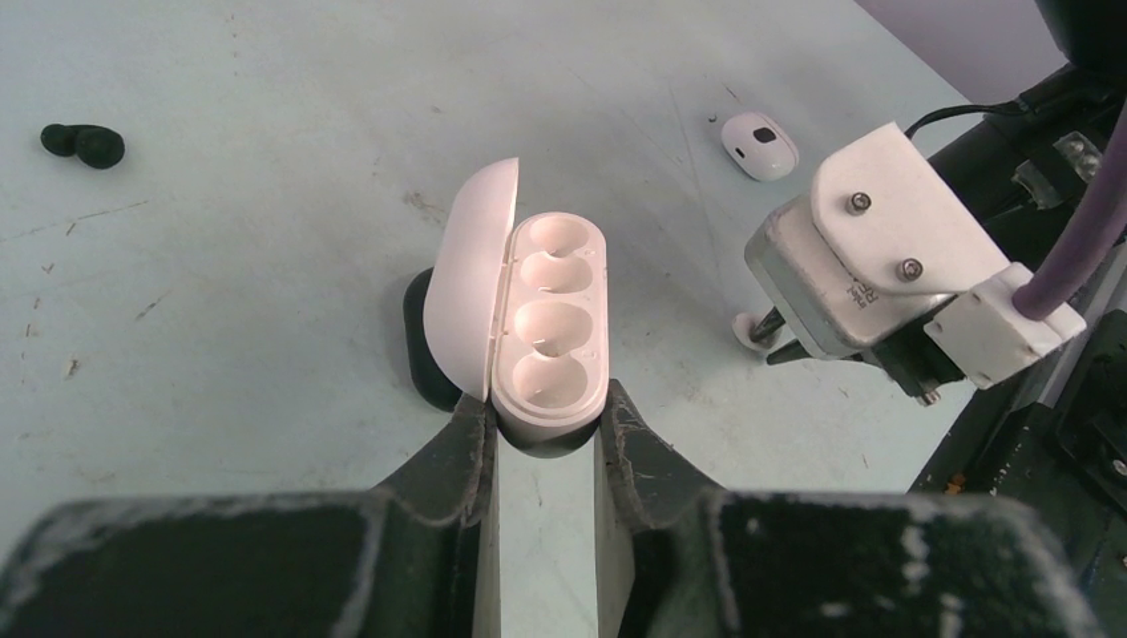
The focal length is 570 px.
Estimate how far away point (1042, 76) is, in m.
0.58
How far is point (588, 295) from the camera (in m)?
0.13
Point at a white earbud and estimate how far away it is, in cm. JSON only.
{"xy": [758, 144], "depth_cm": 37.8}
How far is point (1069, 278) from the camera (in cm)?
12.0
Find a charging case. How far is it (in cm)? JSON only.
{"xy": [548, 331], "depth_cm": 12.5}
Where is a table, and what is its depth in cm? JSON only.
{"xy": [241, 293], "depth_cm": 23.4}
